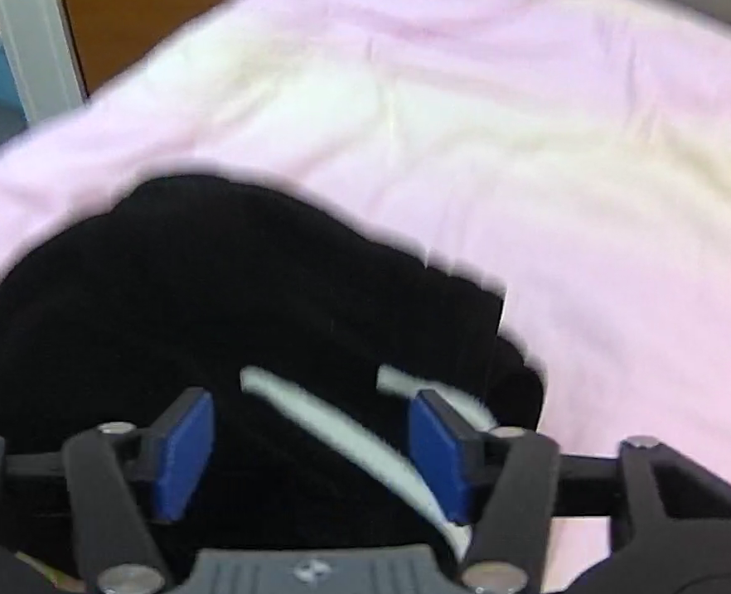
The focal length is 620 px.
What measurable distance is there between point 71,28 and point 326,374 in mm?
1641

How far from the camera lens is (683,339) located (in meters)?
0.408

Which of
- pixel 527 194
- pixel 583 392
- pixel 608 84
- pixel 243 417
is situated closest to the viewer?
pixel 243 417

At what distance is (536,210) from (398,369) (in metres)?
0.248

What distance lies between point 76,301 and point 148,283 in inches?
1.95

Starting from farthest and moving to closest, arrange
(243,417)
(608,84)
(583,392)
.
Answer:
(608,84)
(583,392)
(243,417)

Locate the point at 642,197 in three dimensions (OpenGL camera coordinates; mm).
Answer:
(252, 86, -514)

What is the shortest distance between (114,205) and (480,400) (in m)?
0.284

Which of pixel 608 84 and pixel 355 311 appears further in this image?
pixel 608 84

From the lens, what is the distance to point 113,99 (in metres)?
0.633

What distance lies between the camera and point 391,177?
1.796 feet

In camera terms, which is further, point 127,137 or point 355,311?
point 127,137

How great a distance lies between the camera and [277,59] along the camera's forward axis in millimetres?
698

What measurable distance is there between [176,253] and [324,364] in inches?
4.79

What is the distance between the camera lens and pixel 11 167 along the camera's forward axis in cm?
52.7

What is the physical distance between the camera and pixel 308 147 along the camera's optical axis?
577mm

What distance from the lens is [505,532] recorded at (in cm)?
7.0

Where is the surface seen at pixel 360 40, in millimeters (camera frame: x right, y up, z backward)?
(-4, 328, -742)

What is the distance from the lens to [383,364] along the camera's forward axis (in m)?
0.332

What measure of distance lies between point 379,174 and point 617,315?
0.246m

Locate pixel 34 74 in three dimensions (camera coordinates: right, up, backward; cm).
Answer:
(-105.7, 70.5, -168.1)

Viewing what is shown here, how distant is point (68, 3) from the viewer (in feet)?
4.630

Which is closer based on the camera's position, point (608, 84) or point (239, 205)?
point (239, 205)
